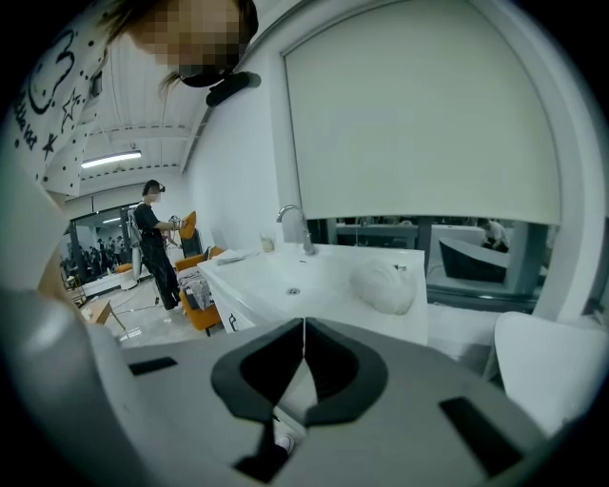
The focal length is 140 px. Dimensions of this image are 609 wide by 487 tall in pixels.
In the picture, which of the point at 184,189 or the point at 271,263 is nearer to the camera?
the point at 271,263

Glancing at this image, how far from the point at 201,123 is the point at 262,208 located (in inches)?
96.92

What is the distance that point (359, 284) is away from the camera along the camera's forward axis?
1.112 feet

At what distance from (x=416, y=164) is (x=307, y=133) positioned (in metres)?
0.678

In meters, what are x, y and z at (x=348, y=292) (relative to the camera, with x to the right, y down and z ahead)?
(0.123, 0.144, 0.378)

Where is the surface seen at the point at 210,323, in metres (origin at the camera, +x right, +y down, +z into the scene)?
(-0.801, 0.709, 0.994)

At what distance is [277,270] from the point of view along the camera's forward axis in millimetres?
664

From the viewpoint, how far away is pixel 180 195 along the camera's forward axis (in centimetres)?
364.3

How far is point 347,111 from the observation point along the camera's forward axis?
61.9cm

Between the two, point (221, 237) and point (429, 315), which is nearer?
point (429, 315)

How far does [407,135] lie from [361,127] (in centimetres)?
24.2

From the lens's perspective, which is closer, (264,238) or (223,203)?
(264,238)

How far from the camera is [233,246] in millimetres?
1495

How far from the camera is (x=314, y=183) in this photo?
88.0cm

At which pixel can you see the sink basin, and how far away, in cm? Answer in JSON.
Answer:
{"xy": [295, 277], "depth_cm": 57.5}

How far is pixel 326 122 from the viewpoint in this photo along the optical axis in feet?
2.340

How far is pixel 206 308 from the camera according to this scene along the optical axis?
98.3 centimetres

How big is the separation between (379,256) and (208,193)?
2.274 meters
